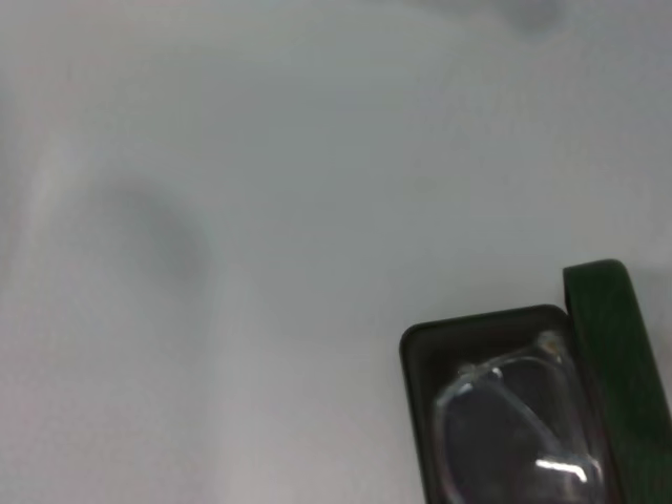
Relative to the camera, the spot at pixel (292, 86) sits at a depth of 293 mm.
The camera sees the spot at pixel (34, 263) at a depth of 275 mm.
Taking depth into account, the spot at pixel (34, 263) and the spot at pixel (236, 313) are 91 mm apart.
